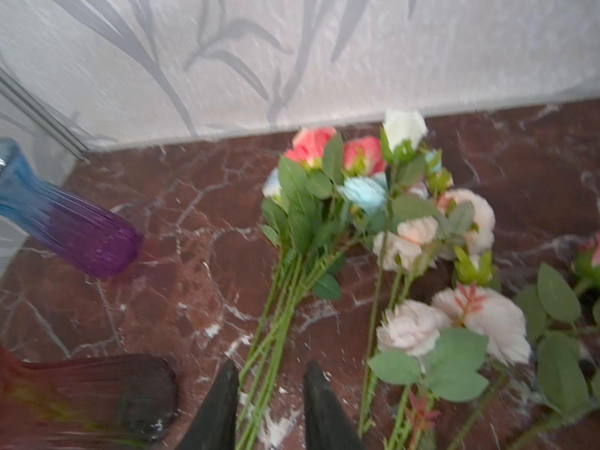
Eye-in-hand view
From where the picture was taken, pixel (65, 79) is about fifty centimetres away.
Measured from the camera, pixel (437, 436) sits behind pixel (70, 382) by six centimetres.
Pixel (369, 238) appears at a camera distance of thirty-five centimetres.
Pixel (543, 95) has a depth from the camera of forty-four centimetres.
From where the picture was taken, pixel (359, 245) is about thirty-seven centimetres away.
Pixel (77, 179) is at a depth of fifty-nine centimetres.
